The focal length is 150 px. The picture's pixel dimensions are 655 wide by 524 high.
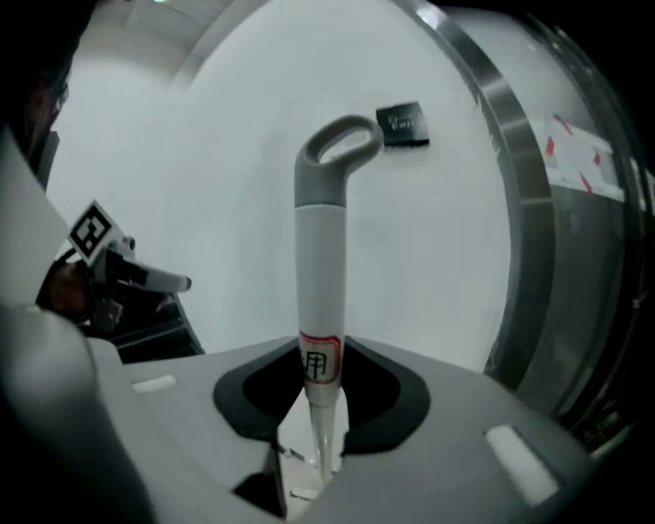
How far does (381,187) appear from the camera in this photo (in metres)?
0.25

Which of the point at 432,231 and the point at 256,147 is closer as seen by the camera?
the point at 432,231

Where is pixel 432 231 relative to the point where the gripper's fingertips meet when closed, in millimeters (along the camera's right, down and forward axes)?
(172, -101, 109)

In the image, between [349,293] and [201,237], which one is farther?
[201,237]

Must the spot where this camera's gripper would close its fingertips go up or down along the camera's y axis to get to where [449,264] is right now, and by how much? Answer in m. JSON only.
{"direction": "up", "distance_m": 0.049}

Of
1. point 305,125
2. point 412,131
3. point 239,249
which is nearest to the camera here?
point 412,131

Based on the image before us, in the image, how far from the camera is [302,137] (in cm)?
30.7

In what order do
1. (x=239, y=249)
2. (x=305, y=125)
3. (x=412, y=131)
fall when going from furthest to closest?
1. (x=239, y=249)
2. (x=305, y=125)
3. (x=412, y=131)

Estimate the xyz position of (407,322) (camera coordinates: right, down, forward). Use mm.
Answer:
(140, 107, 244)

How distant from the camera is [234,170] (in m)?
0.42

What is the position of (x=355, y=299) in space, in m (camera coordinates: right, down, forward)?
(0.052, 0.071, 0.287)

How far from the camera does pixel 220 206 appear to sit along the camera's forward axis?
0.46 m

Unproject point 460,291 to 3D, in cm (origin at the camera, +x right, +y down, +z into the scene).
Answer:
(21.0, 4.6, 20.1)

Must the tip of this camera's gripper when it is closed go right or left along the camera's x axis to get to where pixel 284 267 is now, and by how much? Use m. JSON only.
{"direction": "left", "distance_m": 0.100}

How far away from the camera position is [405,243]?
0.24 m

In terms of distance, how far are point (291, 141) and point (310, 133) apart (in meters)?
0.06

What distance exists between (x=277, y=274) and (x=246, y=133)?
47.3cm

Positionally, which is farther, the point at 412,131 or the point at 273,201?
the point at 273,201

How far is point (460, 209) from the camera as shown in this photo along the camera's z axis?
0.19 meters

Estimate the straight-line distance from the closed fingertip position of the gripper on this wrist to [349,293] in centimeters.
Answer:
19.2

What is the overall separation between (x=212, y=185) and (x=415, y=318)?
0.76m

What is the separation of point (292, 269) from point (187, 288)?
0.21 metres

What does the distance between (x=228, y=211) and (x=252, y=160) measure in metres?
0.18

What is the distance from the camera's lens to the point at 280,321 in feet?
1.28

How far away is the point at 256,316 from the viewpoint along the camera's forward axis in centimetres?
43.8

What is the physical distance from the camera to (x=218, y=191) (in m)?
0.46

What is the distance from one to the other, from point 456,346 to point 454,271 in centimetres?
13.4
